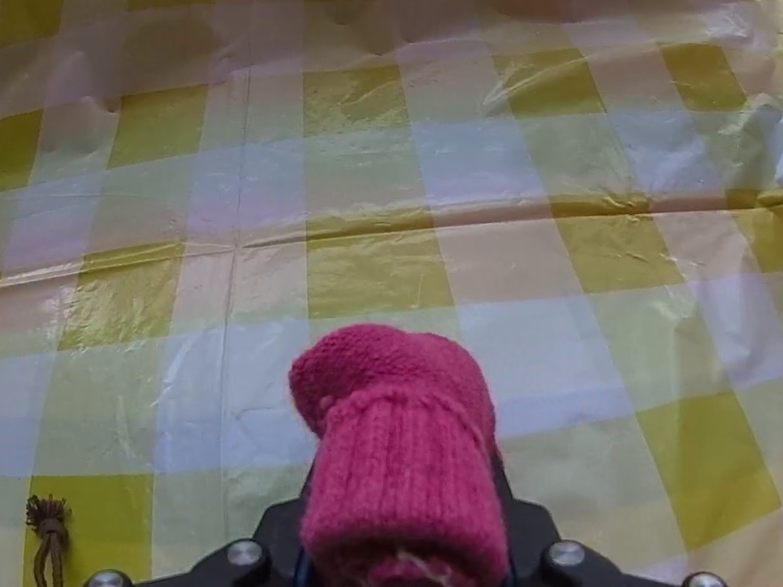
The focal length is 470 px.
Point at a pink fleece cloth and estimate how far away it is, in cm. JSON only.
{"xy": [402, 533], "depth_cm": 7.0}
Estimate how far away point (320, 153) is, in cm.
21.9
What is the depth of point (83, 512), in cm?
12.6
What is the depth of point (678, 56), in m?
0.227
